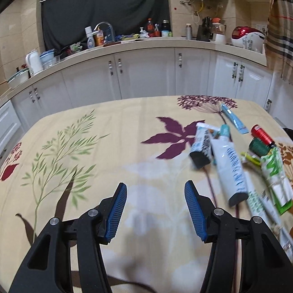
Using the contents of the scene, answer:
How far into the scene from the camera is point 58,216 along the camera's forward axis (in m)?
0.14

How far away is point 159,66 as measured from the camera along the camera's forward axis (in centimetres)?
91.1

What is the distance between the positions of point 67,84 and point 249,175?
1.21 metres

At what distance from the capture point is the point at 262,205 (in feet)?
0.37

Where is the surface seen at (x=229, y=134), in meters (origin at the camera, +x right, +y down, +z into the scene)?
(0.155, -0.024, 0.224)

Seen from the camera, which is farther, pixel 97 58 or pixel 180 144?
pixel 97 58

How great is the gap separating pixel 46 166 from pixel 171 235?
242 millimetres

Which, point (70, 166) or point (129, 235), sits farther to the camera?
point (70, 166)

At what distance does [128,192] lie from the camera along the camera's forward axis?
0.17 m

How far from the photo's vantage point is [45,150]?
24.9 centimetres

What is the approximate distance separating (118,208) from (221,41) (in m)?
1.43

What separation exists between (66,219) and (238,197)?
0.680ft

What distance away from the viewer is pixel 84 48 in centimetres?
114.7

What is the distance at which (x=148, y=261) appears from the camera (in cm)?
10.2

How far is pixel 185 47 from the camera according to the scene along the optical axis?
2.647 ft

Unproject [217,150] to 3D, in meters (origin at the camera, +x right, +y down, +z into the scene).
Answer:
(0.099, 0.005, 0.176)

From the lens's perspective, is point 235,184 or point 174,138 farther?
point 174,138
